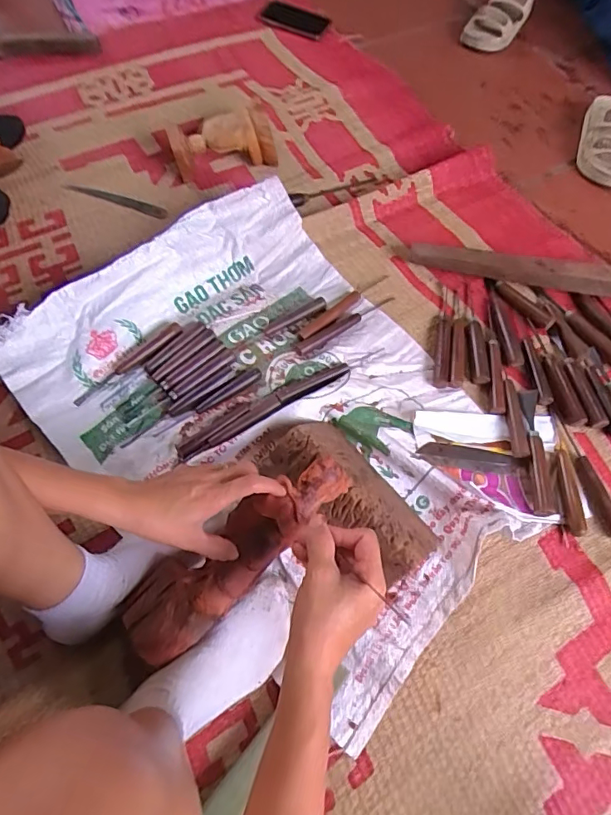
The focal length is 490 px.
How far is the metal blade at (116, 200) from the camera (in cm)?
84.7
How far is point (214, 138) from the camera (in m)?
0.818
